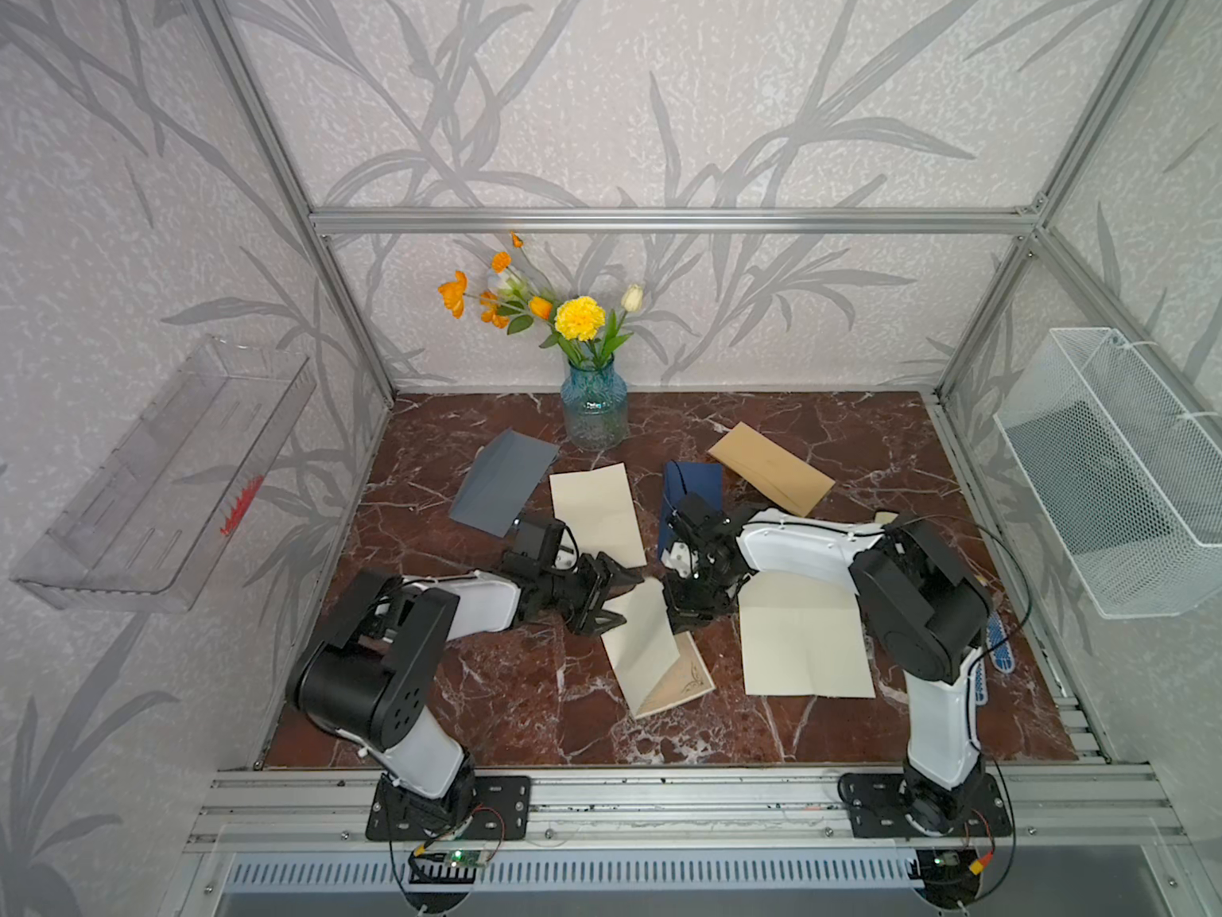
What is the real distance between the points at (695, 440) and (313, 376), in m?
0.70
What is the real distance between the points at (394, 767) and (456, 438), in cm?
69.0
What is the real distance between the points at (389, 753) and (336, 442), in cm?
77.0
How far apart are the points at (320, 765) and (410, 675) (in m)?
0.48
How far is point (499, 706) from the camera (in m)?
0.84
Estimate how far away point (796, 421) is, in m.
1.18
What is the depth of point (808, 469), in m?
1.11
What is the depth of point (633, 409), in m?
1.20
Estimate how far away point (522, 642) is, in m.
0.90
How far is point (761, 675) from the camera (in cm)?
86.2
